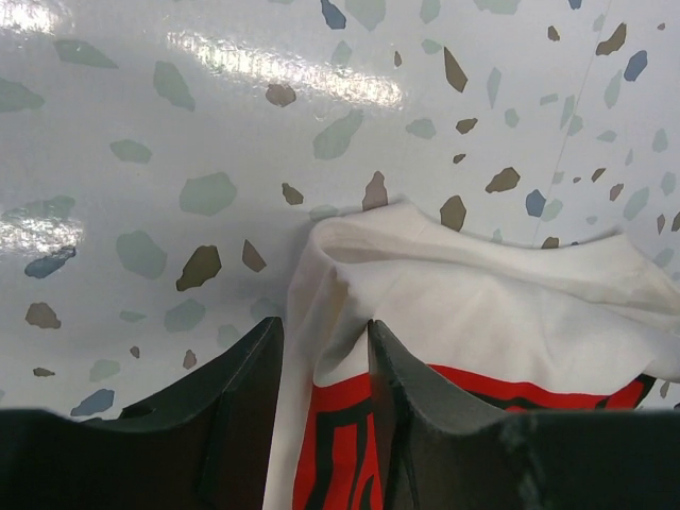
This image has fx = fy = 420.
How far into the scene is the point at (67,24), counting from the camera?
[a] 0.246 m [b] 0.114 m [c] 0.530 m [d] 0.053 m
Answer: b
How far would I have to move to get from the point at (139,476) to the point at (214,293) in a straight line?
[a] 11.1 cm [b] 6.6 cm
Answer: a
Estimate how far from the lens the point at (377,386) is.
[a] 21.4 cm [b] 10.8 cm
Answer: b
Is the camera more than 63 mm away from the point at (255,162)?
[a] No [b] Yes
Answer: b
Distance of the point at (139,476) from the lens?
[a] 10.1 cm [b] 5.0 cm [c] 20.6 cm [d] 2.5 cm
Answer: b
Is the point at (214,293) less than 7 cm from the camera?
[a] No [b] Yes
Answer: a
